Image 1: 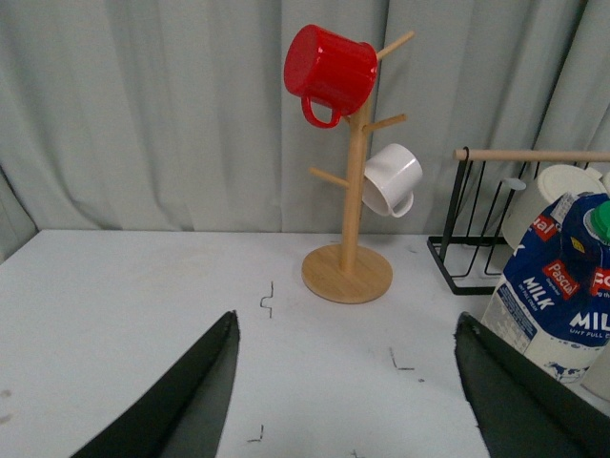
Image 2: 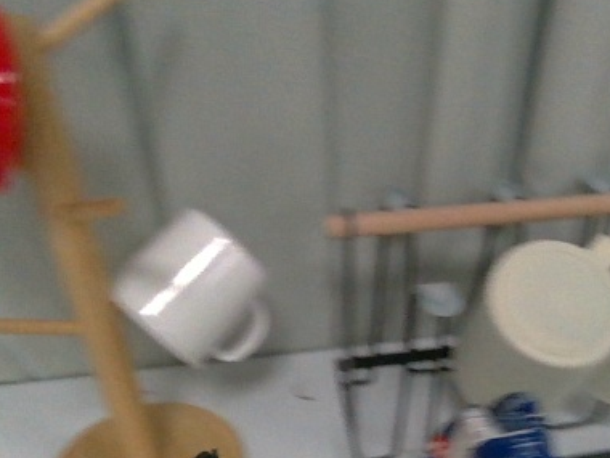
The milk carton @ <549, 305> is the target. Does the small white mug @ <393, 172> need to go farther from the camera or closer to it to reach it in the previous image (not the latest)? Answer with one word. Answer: closer
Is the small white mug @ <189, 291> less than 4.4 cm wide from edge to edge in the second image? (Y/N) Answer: N
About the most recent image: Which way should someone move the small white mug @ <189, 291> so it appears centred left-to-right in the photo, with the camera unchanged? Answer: right
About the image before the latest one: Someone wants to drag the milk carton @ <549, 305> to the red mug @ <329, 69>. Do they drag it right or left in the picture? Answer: left
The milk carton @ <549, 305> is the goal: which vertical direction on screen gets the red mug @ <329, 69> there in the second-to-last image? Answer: down
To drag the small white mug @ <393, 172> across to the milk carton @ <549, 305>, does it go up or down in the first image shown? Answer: down
